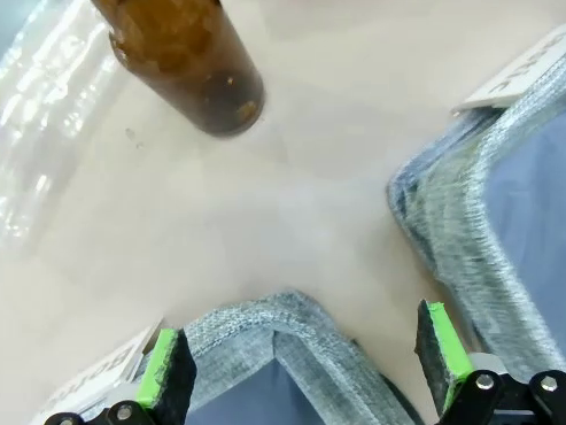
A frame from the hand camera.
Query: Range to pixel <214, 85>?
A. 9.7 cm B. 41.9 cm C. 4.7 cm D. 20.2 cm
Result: D.
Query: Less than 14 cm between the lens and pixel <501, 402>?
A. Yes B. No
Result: A.
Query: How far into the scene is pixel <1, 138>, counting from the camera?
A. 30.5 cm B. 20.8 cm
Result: A.
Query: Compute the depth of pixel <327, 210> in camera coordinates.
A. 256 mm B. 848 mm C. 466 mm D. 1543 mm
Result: A.
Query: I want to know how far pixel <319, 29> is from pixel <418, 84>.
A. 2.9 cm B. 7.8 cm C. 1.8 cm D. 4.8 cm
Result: B.
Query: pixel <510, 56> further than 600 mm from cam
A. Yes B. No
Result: B.
